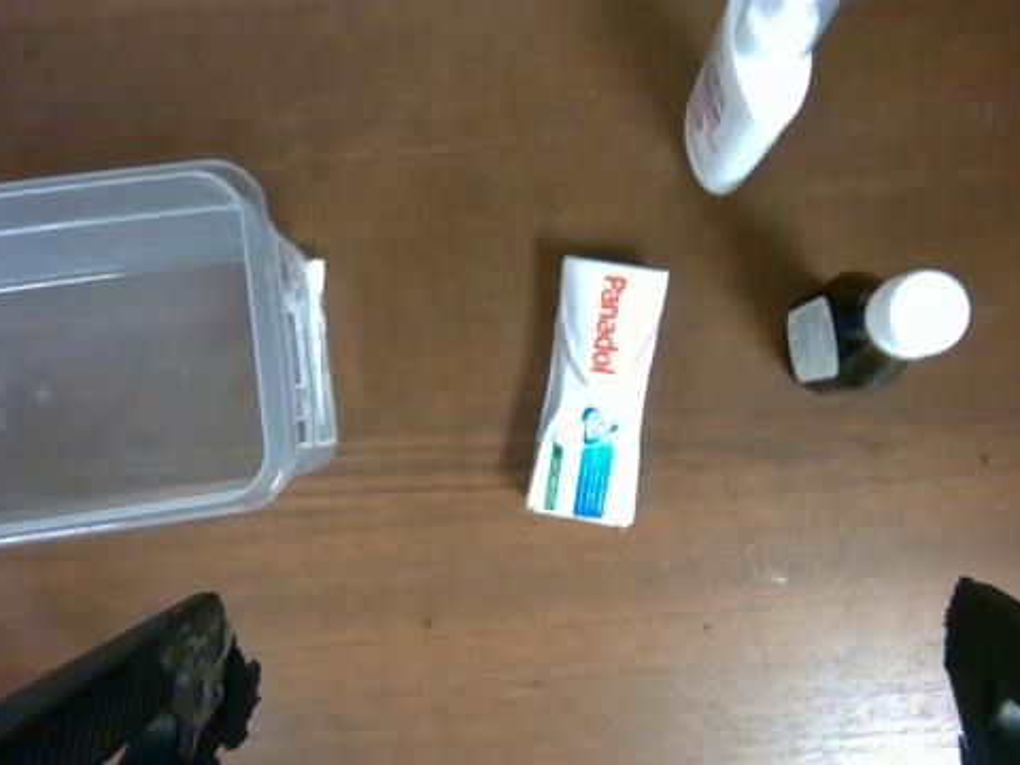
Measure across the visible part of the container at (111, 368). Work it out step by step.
True size ≈ 13.3 cm
Edge pixels: (77, 177), (118, 528)
Size in the image = √((118 − 77)² + (528 − 177)²) = 353 px
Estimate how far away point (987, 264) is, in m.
0.357
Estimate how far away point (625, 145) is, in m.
0.360
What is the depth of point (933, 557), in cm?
34.8
